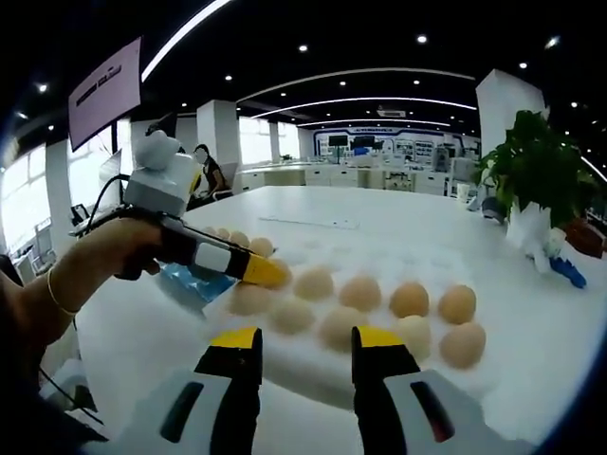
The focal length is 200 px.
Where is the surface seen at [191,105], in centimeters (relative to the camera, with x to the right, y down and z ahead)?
(-277.2, -311.2, 344.9)

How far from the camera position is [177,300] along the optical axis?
0.24 m

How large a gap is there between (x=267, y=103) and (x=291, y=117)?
103.3 cm

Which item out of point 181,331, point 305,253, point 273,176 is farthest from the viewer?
point 273,176

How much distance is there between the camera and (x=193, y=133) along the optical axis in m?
4.15

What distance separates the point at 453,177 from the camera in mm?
2042

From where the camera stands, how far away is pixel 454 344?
4.14 inches

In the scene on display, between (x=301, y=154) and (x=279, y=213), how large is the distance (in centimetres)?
591.3

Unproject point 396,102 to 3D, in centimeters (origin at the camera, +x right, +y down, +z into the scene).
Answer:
(271.7, -400.1, 461.4)

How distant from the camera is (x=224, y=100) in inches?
141.11

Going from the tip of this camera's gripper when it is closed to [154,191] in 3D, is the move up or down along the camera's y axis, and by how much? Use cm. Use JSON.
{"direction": "up", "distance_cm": 9.5}

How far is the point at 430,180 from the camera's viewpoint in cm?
217.1

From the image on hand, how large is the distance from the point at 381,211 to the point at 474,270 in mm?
382

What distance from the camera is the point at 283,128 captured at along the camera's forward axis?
5674 mm

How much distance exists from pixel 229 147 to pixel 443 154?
4398 millimetres

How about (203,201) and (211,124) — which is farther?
(211,124)

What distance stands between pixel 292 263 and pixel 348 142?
586.3 centimetres

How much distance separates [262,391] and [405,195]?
3.036 ft

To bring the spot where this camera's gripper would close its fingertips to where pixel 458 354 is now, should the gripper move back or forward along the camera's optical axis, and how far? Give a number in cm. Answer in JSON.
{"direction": "back", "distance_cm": 2.9}

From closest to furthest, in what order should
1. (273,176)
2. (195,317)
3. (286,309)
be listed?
(286,309), (195,317), (273,176)

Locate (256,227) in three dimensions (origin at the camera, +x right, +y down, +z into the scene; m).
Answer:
(-0.135, -0.020, 0.526)

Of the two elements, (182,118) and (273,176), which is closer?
(273,176)

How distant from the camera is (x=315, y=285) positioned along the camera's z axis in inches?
8.24

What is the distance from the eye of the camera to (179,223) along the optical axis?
15.2 centimetres

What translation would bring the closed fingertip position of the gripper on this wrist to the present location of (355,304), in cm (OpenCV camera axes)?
(3.6, 1.2, 5.5)

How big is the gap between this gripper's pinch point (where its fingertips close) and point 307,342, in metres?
0.04
